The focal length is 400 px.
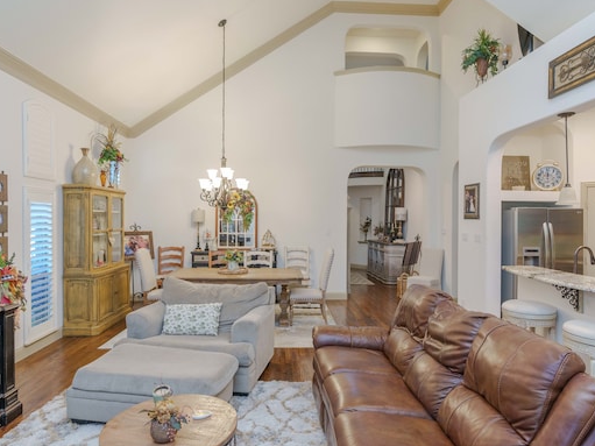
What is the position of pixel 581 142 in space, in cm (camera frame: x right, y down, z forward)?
(376, -107, 531)

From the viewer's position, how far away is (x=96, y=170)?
539 cm

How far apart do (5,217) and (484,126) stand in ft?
17.4

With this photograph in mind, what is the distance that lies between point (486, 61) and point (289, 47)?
11.9 ft

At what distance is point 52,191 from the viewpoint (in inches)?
188

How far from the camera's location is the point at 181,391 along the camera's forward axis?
268 cm

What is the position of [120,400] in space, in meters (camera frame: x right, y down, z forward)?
(-1.22, 1.22, 2.73)

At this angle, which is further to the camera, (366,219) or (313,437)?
(366,219)

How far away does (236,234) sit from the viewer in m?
7.31

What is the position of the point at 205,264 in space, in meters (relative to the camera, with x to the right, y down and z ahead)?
(-1.65, 0.75, 7.09)

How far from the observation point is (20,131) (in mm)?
4169

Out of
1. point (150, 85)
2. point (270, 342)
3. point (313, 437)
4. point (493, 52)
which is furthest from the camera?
point (150, 85)

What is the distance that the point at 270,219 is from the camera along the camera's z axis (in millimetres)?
7365

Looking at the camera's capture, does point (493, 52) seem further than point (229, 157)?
No

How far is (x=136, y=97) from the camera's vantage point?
245 inches

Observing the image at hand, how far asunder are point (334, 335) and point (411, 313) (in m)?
0.67

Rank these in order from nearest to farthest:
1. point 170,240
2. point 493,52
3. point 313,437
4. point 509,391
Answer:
1. point 509,391
2. point 313,437
3. point 493,52
4. point 170,240

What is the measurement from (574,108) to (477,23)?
11.3ft

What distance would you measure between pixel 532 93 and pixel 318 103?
13.3ft

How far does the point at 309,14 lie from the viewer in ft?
23.5

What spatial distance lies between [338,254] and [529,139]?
358 centimetres

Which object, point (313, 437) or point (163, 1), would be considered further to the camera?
point (163, 1)

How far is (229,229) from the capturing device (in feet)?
24.0
